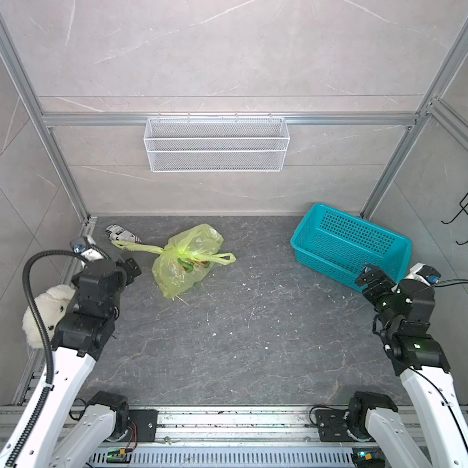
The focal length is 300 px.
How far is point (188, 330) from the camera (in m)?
0.920
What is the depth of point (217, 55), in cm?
80.8
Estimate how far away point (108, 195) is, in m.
1.186
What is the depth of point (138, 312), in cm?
96.2
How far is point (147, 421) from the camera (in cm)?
75.9
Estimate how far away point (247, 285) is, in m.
1.018
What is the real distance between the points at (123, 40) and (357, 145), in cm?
79.8
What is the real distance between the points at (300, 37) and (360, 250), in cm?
74.6
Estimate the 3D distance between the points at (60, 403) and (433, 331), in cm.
104.5
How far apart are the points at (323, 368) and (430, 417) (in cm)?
39.5
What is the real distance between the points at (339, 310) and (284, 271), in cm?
21.7
